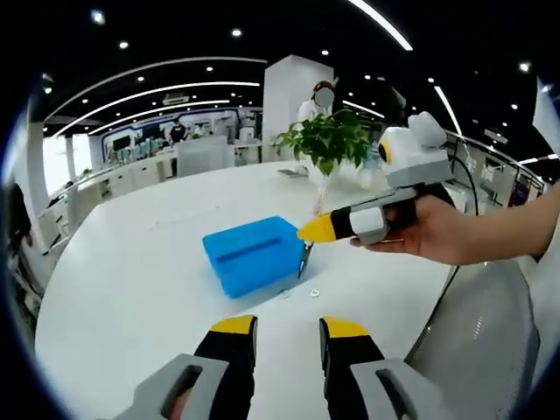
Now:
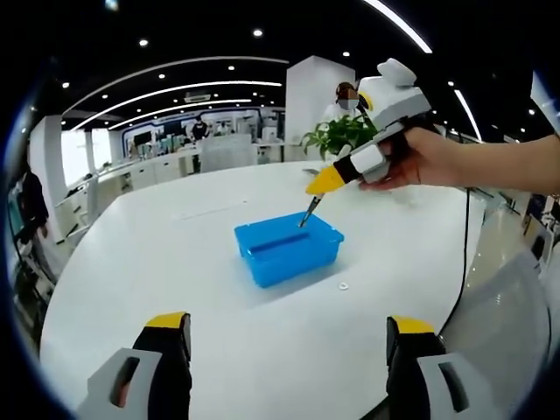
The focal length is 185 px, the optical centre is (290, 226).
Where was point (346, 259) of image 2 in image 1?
[318, 264]
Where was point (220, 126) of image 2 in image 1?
[197, 128]
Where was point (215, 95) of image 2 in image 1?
[194, 97]
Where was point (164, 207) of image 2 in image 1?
[140, 216]
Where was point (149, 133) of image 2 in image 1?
[128, 137]
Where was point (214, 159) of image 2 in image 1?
[192, 162]
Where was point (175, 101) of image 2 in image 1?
[154, 103]
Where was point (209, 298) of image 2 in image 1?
[182, 310]
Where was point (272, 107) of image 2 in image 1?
[250, 107]
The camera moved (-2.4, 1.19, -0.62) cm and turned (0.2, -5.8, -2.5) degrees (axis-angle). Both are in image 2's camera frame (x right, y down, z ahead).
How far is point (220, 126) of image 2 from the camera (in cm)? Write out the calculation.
In image 1: (197, 128)
Lens distortion: too large to triangulate
Depth ≈ 435.4 cm
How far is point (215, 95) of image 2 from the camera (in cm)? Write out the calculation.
In image 1: (194, 97)
Lens distortion: too large to triangulate
Depth ≈ 385.8 cm
